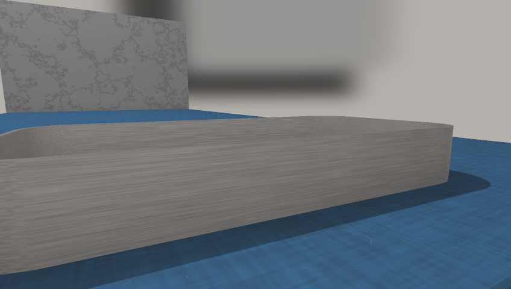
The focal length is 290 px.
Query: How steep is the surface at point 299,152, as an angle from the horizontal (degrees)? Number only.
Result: 90
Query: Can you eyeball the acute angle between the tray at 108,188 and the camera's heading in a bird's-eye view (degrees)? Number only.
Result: 64
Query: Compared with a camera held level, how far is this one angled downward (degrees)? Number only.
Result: 9
